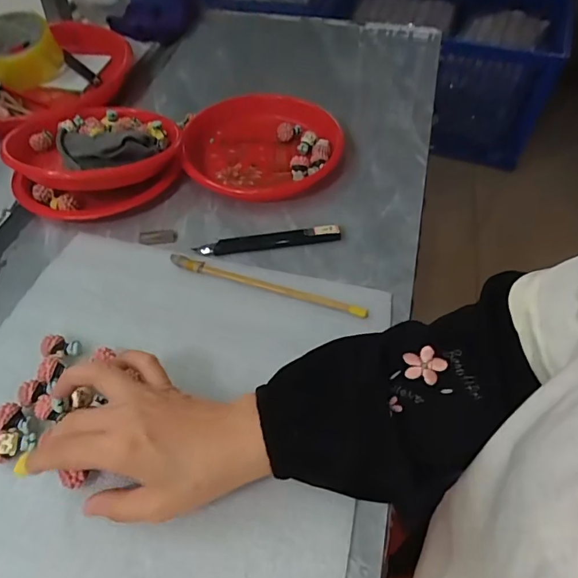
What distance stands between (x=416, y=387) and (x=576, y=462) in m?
0.094

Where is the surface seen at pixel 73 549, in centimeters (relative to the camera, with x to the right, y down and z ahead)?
(-13.6, 16.4, 28.3)

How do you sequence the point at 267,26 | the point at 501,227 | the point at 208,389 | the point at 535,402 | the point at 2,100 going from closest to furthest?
the point at 535,402 → the point at 208,389 → the point at 2,100 → the point at 267,26 → the point at 501,227

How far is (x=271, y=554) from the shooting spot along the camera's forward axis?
0.281 meters

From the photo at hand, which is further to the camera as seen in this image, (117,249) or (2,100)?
(2,100)

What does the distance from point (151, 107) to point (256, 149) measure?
169 mm

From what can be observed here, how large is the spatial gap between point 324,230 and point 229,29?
586 mm

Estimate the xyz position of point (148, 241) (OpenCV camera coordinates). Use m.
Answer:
(-0.137, -0.046, 0.442)

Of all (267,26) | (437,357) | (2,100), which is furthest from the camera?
(267,26)

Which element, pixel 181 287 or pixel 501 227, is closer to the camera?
pixel 181 287

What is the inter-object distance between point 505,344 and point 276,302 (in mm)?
181

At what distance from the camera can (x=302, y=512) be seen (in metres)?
0.300

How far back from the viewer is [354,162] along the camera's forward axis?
0.502 meters

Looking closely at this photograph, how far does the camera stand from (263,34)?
2.627ft

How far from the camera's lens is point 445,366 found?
0.288 metres

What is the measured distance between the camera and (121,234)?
45.4 centimetres

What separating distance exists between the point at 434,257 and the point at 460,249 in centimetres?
10.5

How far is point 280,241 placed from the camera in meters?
0.439

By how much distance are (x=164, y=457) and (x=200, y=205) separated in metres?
0.290

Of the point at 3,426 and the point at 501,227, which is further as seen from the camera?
the point at 501,227

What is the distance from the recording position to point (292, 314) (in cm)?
38.8

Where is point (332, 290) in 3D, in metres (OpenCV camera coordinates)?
(0.037, 0.001, 0.401)

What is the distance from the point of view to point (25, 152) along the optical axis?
483 mm
